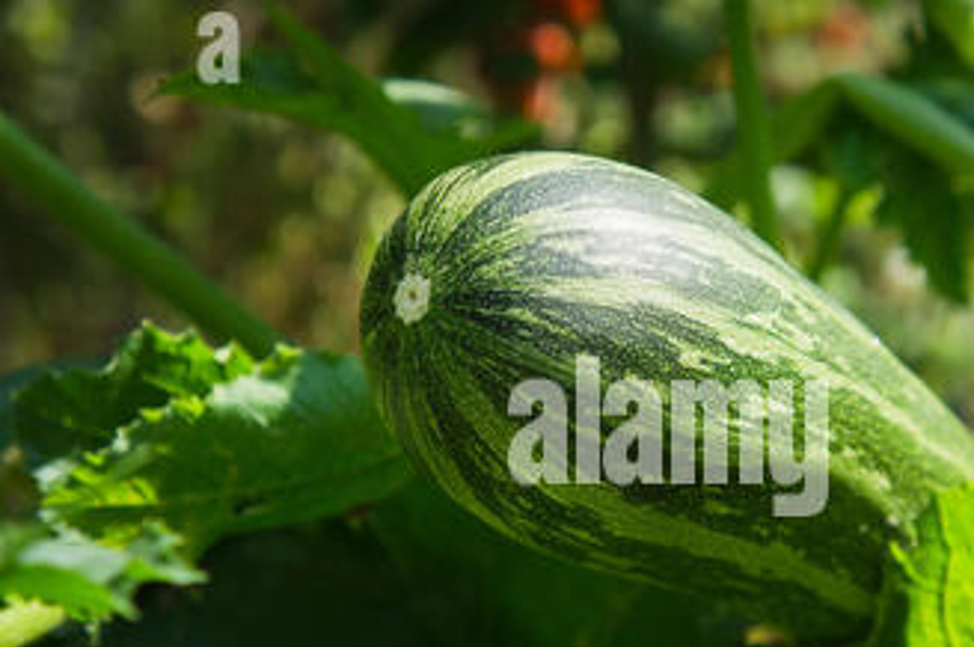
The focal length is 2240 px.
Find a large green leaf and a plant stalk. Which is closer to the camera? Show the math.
Large green leaf: pixel (236, 458), depth ≈ 75.4 cm
Plant stalk: pixel (960, 149), depth ≈ 100.1 cm
Depths: 75.4 < 100.1
Closer to the camera: large green leaf
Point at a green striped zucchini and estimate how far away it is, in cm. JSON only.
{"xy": [648, 324], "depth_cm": 68.3}
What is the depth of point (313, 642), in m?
0.870
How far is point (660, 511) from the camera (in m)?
0.707
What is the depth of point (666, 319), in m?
0.686
